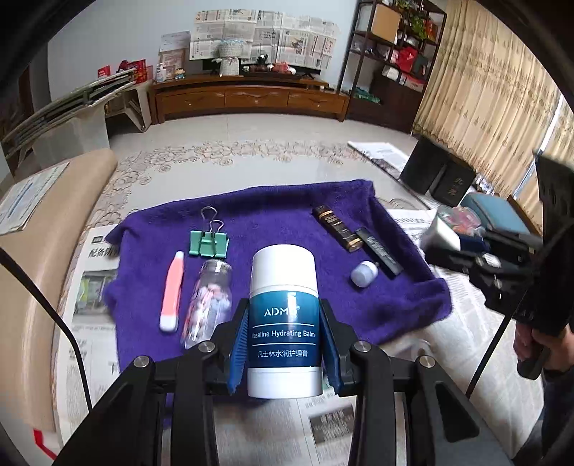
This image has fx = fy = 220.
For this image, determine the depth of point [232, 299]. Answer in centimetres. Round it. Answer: 20 cm
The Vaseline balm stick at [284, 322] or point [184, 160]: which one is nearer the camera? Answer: the Vaseline balm stick at [284, 322]
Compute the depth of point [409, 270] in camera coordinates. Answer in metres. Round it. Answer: 0.24 m
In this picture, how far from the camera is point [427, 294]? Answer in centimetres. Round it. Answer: 21 cm
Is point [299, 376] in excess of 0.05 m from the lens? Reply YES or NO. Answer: YES
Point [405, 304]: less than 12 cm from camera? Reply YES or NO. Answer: NO
